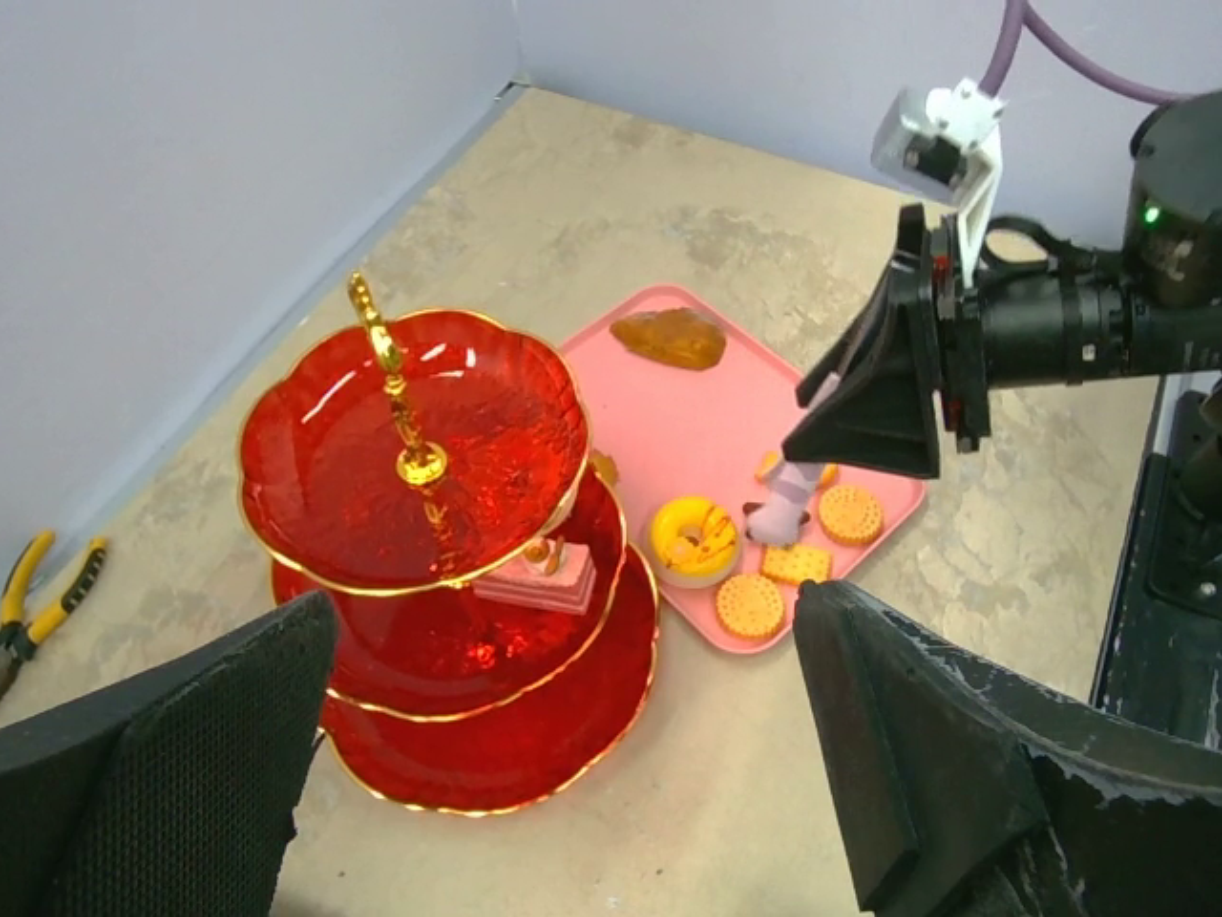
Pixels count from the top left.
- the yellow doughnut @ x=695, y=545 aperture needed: 6 centimeters
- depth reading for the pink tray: 67 centimeters
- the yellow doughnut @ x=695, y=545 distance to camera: 58 centimeters
